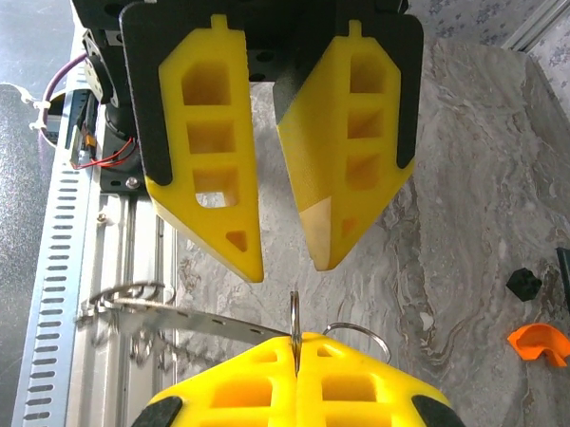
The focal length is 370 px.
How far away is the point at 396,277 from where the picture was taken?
45.9 cm

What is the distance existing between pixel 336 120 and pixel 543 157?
699 millimetres

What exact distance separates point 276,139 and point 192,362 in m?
0.295

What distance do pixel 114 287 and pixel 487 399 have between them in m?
0.433

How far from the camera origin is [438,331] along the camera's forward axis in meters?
0.442

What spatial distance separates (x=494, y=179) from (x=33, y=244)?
62.6cm

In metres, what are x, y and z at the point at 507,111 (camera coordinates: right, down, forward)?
(0.406, -0.186, 0.664)

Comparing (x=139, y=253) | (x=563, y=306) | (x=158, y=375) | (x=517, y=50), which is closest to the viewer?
(x=158, y=375)

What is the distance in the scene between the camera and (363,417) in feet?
0.191

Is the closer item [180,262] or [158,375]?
[158,375]

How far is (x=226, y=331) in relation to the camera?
15.05 inches

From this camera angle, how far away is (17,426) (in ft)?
1.018

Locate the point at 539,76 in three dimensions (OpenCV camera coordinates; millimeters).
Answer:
(520, -281, 743)

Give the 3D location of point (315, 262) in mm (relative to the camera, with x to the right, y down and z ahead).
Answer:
(10, 16, 118)

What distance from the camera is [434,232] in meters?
0.504

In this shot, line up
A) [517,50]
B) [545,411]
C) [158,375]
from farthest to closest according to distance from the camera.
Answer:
[517,50]
[545,411]
[158,375]

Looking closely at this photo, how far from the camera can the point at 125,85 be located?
33.9 cm

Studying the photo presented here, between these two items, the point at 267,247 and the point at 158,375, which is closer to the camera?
the point at 158,375

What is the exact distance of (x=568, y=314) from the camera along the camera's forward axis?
503 millimetres

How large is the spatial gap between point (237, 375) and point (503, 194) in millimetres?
613

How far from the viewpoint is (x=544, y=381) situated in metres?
0.450

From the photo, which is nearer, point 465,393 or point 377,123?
point 377,123

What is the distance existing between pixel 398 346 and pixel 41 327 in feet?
1.207
